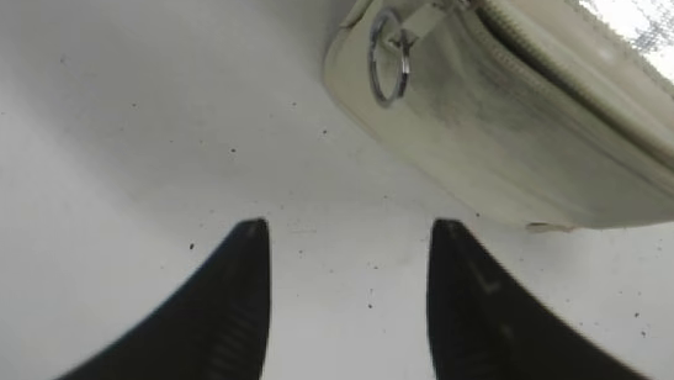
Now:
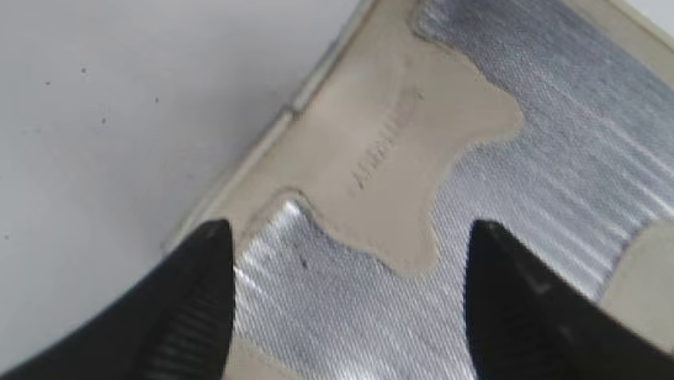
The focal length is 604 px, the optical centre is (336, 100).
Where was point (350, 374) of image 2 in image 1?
out of view
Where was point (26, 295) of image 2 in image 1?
[125, 8]
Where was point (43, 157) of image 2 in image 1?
out of view
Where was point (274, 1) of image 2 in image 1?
out of view
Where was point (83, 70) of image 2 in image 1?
out of view
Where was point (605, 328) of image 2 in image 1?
on the gripper
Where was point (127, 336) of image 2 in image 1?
on the gripper
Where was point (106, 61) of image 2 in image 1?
out of view
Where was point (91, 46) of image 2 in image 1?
out of view
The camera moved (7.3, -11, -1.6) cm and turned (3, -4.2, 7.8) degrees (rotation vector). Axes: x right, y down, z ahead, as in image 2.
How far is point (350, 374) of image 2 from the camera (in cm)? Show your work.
In image 1: out of view, so can't triangulate
Estimated depth ≈ 17.3 cm
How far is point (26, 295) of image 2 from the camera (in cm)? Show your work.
In image 1: (125, 8)
Lens distortion: small
Without the rotation = (125, 8) rotated by (-3, 4.2, -7.8) degrees = (166, 67)
Disparity in y = 67 − 295 = -228 px
Pixels from centre = 67 − 100 = -33 px
Depth = (focal length × move down − pixels from centre × move ahead) ÷ disparity = (604 × (-11) − (-33) × (-1.6)) ÷ (-228) = (-6644 − 52.8) ÷ (-228) = -6696.8 ÷ (-228) = 29.4 cm
